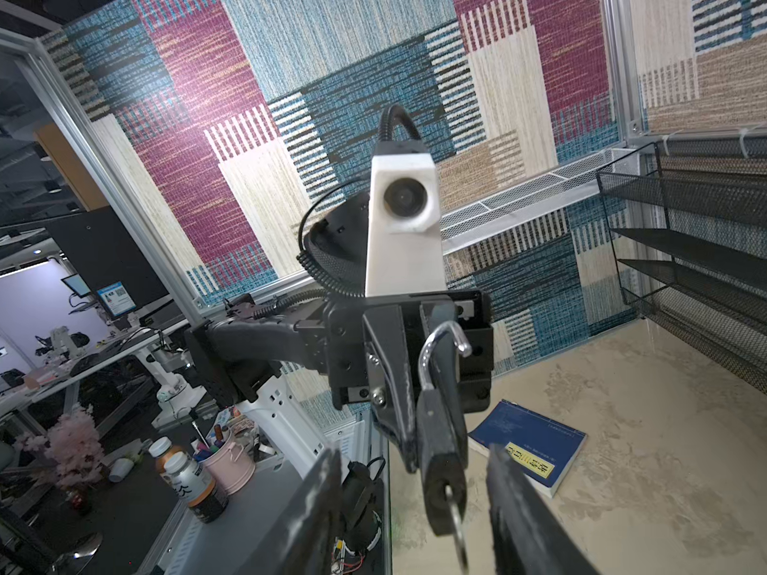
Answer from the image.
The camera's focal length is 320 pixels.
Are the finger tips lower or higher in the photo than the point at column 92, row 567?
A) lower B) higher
B) higher
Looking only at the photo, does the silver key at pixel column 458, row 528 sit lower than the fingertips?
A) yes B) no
A) yes
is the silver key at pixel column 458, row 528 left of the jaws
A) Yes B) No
B) No
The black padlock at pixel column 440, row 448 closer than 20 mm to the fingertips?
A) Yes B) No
A) Yes
